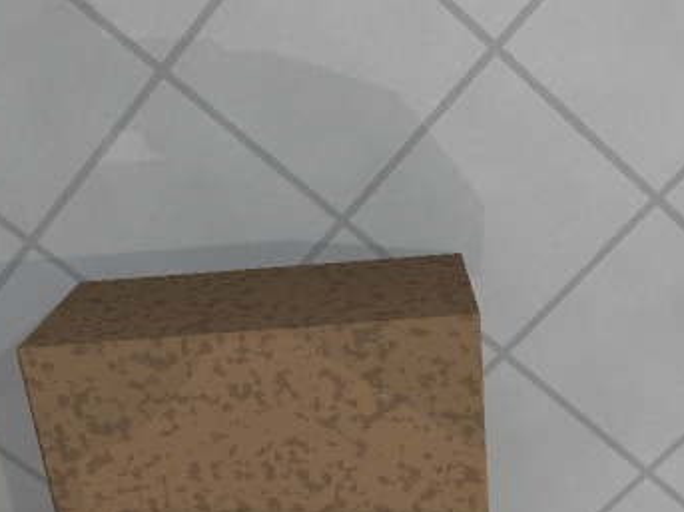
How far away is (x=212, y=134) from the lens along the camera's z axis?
0.507ft

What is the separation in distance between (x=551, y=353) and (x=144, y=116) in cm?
8.6

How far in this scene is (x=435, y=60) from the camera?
0.490 ft

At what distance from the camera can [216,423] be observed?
0.445ft

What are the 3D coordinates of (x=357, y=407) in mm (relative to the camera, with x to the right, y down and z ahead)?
(2, 23, 134)

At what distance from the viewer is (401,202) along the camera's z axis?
157 millimetres

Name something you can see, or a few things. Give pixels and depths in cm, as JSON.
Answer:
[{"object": "box", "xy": [272, 457], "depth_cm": 13.7}]

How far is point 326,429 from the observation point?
0.444 feet

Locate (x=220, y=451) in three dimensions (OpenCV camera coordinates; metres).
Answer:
(-0.019, 0.030, 0.137)

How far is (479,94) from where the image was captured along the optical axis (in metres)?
0.151

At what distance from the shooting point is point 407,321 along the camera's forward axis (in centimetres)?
13.0

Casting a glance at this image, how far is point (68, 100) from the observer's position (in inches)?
6.06
